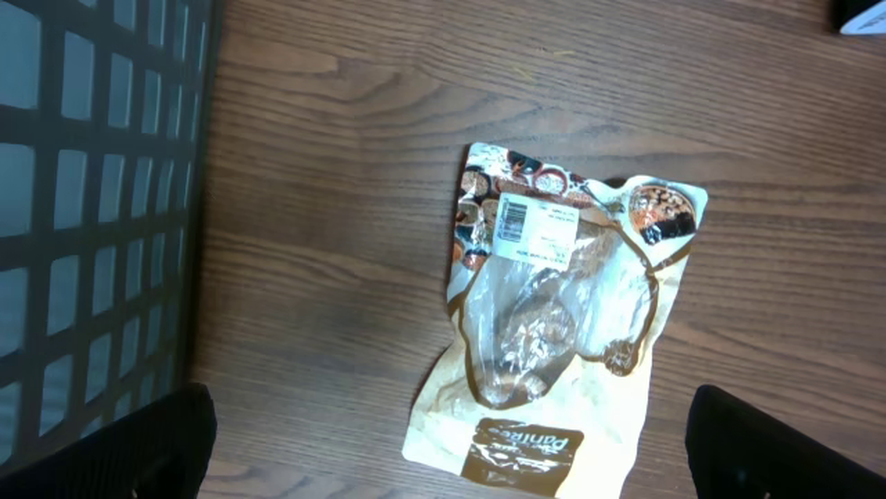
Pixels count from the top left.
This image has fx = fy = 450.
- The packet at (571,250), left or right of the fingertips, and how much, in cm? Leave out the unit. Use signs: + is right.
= 7.8
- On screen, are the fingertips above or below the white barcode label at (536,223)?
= Below
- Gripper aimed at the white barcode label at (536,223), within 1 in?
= No
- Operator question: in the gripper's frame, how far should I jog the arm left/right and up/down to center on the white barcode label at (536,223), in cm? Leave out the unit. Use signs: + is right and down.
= (5.6, 3.3)
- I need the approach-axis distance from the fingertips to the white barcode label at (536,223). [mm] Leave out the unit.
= 183
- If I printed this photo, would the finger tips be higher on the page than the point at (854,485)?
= Yes
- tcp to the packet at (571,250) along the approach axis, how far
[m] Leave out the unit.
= 0.179
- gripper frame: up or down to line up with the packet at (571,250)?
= down
